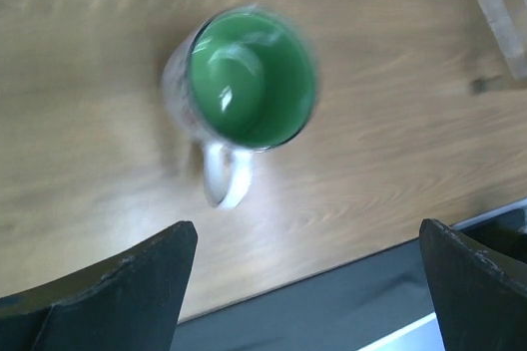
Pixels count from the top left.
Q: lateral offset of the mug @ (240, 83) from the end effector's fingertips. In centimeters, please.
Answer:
left by 6.3
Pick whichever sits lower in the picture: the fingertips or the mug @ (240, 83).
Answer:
the fingertips
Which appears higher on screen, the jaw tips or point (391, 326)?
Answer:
the jaw tips
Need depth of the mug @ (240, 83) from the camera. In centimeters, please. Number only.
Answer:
37.0
